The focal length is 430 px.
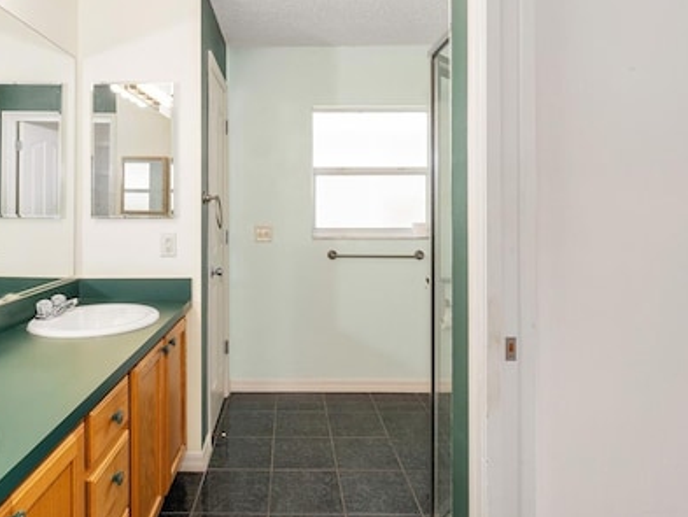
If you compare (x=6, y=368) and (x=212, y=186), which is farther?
(x=212, y=186)

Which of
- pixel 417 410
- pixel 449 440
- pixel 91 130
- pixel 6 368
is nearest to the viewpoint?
pixel 6 368

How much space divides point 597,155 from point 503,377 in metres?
0.52

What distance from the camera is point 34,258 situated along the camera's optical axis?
1680 mm

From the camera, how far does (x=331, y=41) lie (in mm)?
2838

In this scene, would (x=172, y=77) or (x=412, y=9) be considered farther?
(x=412, y=9)

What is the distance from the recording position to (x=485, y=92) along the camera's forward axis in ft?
3.06

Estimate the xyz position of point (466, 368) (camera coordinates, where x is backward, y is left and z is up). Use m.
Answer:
(-1.15, -0.29, -0.26)

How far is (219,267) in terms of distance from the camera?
264 centimetres

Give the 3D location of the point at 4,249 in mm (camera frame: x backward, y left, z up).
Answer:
(-1478, 1298, 33)

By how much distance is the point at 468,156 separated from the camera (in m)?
1.03

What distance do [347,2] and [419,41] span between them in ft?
2.58

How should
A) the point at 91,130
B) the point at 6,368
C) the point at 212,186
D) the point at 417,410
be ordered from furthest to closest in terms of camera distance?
the point at 417,410 > the point at 212,186 > the point at 91,130 > the point at 6,368

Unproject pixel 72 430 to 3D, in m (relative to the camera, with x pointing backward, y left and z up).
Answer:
(-1.00, 0.66, -0.41)

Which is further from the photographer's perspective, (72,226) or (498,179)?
(72,226)

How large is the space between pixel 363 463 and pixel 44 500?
5.56 feet

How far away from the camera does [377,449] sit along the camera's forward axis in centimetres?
248

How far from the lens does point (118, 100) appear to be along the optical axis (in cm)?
194

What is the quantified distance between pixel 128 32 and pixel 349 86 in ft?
5.09

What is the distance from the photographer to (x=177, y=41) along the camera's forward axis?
195cm

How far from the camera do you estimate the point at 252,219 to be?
2983 millimetres

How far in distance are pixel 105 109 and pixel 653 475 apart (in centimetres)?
234

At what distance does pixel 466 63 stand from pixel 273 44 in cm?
220
